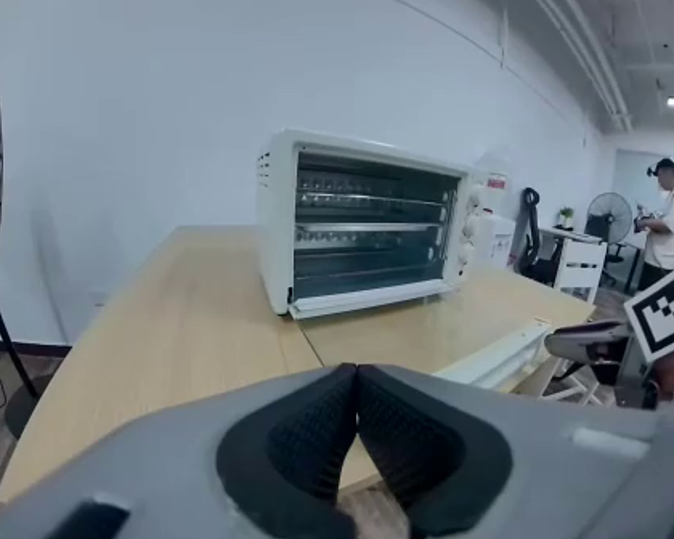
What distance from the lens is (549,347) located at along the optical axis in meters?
0.237

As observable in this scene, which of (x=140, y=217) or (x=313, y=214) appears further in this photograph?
(x=140, y=217)

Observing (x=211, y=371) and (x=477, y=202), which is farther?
(x=477, y=202)

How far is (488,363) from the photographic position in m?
0.227

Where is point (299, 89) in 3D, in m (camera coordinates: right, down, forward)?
(-0.195, -0.862, 0.982)

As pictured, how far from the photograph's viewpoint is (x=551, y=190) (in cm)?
206.4

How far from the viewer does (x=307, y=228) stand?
354 mm

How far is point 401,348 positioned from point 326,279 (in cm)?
15.9

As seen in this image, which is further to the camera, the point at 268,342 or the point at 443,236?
the point at 443,236

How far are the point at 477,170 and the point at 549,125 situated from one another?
2699 millimetres

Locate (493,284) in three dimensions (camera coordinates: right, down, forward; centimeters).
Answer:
(40.6, 4.6, 56.2)

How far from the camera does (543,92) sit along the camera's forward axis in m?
1.574

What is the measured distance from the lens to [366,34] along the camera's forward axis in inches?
37.97

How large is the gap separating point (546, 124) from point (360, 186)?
2.840 m

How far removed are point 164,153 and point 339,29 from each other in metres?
1.062

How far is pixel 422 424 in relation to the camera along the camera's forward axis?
70mm

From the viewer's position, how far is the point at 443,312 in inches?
16.68

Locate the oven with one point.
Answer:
[371,241]
